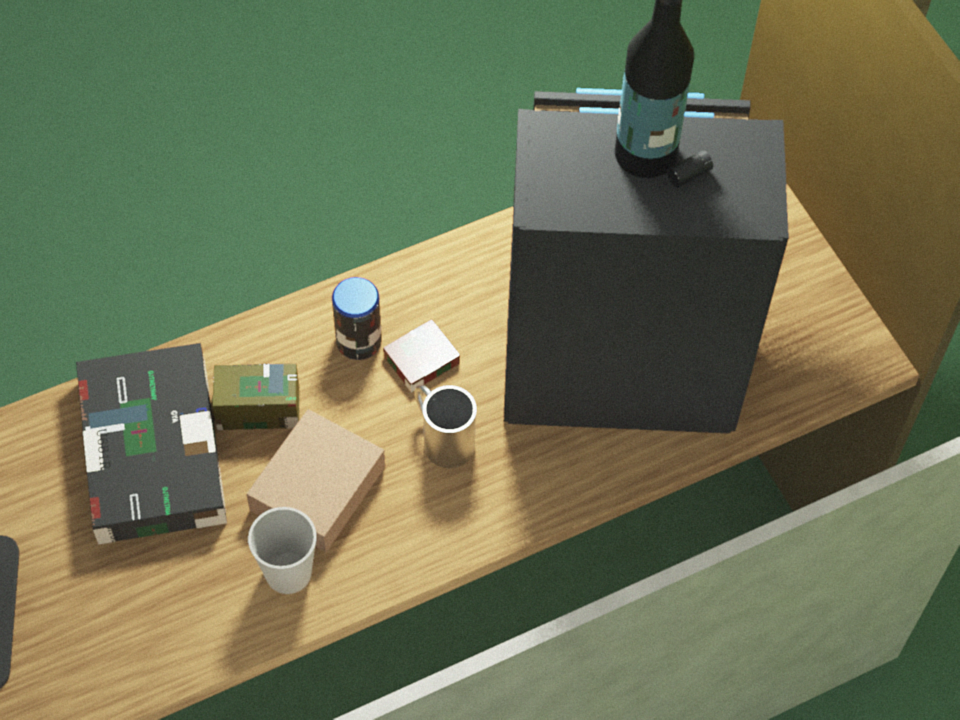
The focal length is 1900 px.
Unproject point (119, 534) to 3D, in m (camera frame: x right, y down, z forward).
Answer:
(-0.481, 0.233, 2.539)

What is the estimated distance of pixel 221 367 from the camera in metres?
2.61

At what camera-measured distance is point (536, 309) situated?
94.23 inches

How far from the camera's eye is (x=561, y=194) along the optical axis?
7.440ft

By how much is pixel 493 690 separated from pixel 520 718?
162 mm

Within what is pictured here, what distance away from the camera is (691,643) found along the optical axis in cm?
263.1

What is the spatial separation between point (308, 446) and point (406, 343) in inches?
8.73

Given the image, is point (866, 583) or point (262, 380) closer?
point (262, 380)

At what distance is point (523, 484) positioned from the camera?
8.557ft

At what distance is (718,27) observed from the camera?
12.880 ft

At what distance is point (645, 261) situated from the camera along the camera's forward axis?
229.0 centimetres

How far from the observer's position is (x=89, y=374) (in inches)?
103.30

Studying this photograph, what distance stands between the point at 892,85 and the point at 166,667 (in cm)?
120.4

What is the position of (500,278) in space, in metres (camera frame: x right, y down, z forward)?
(0.030, -0.119, 2.778)

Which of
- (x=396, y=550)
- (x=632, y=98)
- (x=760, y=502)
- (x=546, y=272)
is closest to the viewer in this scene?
(x=632, y=98)

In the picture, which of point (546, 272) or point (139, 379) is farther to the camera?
point (139, 379)

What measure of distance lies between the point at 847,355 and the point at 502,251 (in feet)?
1.71
